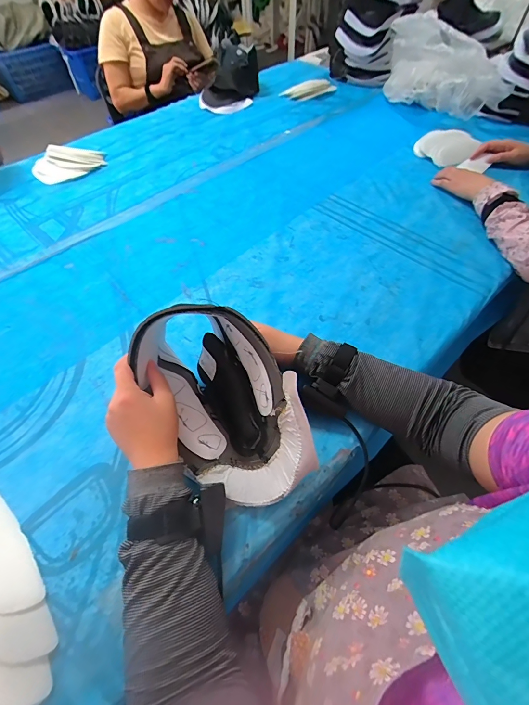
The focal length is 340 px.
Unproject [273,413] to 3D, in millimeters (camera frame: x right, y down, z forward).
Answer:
(11, 72, 398)

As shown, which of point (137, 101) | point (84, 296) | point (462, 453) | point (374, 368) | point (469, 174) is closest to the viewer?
point (462, 453)

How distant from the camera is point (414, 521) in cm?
35.4

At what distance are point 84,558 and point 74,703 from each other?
0.125 m

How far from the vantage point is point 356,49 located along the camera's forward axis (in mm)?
1150

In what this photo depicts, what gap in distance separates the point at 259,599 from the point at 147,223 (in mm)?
805

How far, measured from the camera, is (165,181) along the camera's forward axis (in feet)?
2.916

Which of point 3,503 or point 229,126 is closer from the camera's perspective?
point 3,503

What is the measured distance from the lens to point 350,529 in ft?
1.826

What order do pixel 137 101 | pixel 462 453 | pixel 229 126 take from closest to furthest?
1. pixel 462 453
2. pixel 229 126
3. pixel 137 101

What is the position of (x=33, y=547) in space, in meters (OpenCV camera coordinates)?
(-0.282, 0.238, 0.408)

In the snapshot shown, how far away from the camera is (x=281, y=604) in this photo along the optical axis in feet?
1.669

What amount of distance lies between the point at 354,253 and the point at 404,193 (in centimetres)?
27.7

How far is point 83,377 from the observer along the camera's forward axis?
547 mm

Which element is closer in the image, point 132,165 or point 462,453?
point 462,453

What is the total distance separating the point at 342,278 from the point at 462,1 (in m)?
1.615

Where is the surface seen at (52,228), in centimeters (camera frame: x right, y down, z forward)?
(-50.1, -29.4, 78.6)

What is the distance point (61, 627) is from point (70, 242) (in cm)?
70.9

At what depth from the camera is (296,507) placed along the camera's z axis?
1.403 ft

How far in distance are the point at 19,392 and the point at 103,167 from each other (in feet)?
2.379

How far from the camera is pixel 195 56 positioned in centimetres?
143.1

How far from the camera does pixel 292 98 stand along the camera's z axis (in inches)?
46.83

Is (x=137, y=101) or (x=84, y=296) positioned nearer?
(x=84, y=296)
